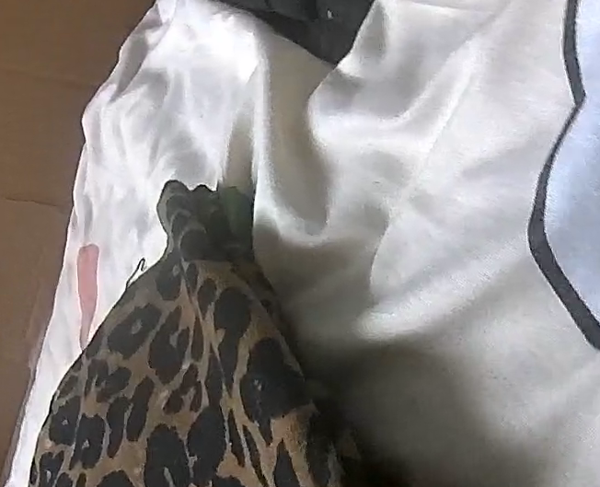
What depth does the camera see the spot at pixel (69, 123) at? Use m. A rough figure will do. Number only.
0.53

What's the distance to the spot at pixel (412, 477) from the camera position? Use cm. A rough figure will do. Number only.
15

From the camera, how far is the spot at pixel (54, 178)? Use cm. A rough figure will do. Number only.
56

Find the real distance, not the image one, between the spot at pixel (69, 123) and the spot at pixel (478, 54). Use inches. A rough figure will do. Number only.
17

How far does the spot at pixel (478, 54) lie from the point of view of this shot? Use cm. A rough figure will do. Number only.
16

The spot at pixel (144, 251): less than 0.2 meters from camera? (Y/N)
N

